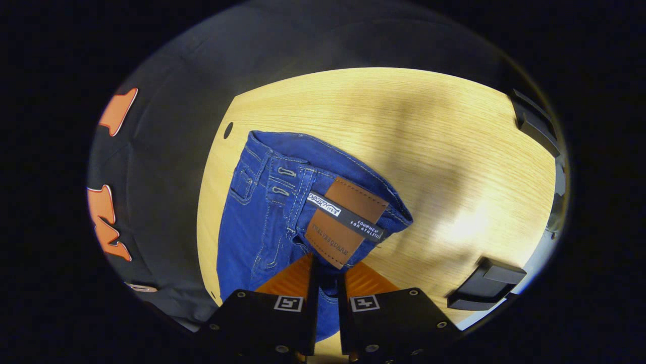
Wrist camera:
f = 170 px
<question>Length of the straight line joining the surface at column 201, row 267 and the surface at column 430, row 107?
A. 22.0 inches
B. 46.4 inches
C. 32.0 inches</question>
<answer>C</answer>
<question>Camera-to-surface at column 439, row 253 range?
A. 5.7 inches
B. 3.9 inches</question>
<answer>B</answer>
<question>how far between the surface at column 435, row 146 and the surface at column 371, row 86
A. 4.6 inches
B. 7.9 inches</question>
<answer>A</answer>
<question>What distance separates the surface at column 430, row 107 from the camera?
A. 2.1 inches
B. 9.8 inches
C. 4.6 inches</question>
<answer>C</answer>
<question>How far from the camera would you say the surface at column 201, row 267 is?
A. 9.3 inches
B. 16.5 inches</question>
<answer>B</answer>
